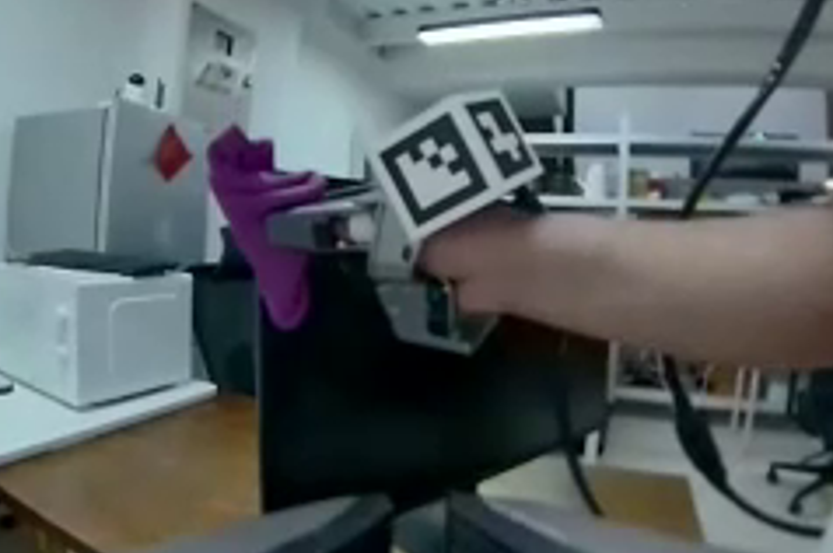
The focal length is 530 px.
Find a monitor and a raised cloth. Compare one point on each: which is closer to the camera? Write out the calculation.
Monitor: at (362, 404), depth ≈ 49.2 cm
Raised cloth: at (257, 211), depth ≈ 38.5 cm
Compare the depths: 38.5 < 49.2
Answer: raised cloth
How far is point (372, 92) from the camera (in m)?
4.134
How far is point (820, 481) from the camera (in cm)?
168.1
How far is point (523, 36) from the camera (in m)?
3.757
